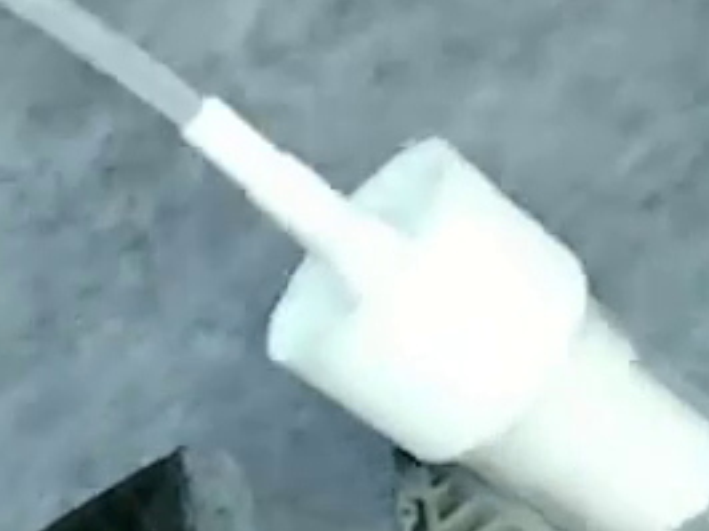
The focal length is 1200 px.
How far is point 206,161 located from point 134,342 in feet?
0.066

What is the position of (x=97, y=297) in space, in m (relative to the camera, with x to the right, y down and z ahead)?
(-0.025, 0.003, 0.114)

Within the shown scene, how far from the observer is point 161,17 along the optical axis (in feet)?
0.340

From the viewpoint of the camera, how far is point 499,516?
112 mm

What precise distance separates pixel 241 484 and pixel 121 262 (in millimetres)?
27

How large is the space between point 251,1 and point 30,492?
5.5 centimetres

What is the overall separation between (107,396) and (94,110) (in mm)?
29

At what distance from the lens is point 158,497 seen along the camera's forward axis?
11.8 centimetres

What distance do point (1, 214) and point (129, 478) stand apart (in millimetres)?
30

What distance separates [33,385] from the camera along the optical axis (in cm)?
11.7

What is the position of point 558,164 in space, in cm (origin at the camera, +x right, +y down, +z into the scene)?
(1.8, -0.9, 11.1)

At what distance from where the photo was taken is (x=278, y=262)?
0.113m

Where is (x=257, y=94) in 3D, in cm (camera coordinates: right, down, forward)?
(-0.9, -1.5, 10.7)

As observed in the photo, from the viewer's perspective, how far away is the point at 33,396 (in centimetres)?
11.7

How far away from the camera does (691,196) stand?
112 mm

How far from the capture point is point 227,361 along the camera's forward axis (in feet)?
0.383

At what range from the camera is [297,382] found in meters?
0.118

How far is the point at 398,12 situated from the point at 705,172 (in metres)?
0.031
